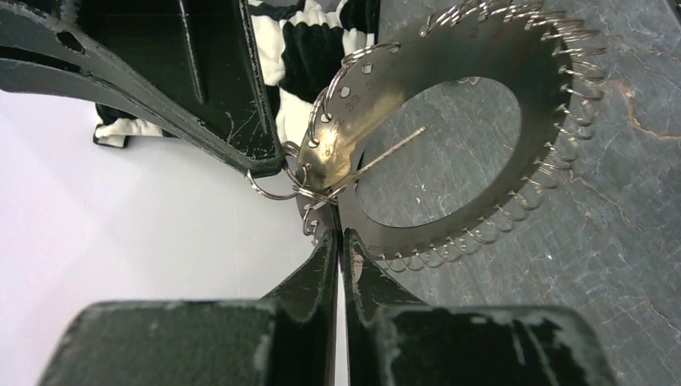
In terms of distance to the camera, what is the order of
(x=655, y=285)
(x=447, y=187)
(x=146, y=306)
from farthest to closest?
(x=447, y=187), (x=655, y=285), (x=146, y=306)

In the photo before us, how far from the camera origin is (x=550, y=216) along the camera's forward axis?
13.54 inches

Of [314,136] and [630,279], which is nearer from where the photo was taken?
[314,136]

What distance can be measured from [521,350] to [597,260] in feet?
1.135

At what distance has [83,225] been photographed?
2.300 feet

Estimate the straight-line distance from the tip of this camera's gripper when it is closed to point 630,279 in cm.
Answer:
27.4

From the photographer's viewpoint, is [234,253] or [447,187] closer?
[447,187]

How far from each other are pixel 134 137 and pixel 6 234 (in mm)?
294

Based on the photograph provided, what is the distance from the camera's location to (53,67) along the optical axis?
0.130 meters

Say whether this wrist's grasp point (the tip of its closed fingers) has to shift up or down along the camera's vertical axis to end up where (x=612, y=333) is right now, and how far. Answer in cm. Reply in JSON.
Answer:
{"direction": "down", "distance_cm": 10.0}

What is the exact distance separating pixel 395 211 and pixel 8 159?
776 mm

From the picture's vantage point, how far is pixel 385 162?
638 millimetres

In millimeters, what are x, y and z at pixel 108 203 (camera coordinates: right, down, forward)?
(-503, 19, 731)

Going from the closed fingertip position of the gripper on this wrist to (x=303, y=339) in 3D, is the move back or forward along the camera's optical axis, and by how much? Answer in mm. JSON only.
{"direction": "back", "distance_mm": 105}

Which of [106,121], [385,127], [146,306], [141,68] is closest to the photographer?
[146,306]

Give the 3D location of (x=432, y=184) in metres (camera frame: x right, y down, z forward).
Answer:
(0.128, -0.014, 0.514)

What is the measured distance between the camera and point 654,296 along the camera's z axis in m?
0.268

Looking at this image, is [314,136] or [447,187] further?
[447,187]

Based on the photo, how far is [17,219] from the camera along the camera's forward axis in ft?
2.180

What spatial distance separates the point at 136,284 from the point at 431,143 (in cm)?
63.6

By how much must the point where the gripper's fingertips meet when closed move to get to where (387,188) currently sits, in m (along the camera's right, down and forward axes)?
(0.077, -0.028, 0.482)

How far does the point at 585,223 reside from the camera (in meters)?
0.313

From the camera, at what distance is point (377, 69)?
14.2 cm

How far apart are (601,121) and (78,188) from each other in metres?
0.890

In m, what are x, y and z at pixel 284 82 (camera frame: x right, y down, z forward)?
(-0.117, -0.214, 0.665)

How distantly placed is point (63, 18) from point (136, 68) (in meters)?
0.024

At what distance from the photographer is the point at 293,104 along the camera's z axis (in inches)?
26.35
